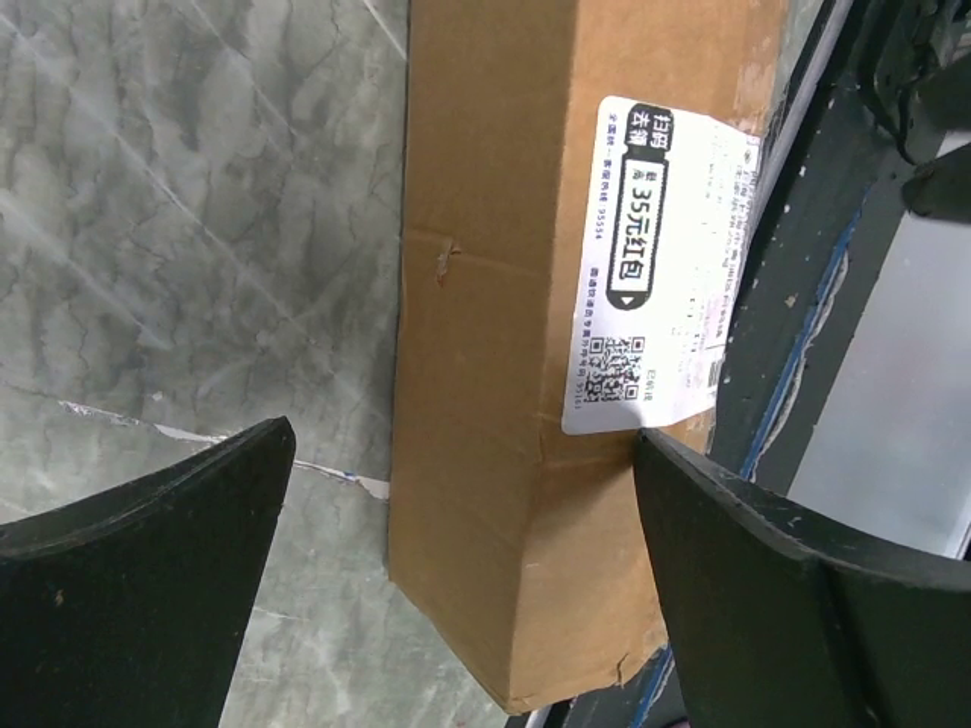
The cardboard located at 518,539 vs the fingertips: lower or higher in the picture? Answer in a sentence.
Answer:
In the picture, the cardboard located at 518,539 appears lower than the fingertips.
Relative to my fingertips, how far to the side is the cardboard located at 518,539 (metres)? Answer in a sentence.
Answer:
The TCP must translate sideways to align with the cardboard located at 518,539, by 0.015 m right.
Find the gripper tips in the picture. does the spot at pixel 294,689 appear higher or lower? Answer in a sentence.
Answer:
In the picture, the spot at pixel 294,689 appears lower than the gripper tips.
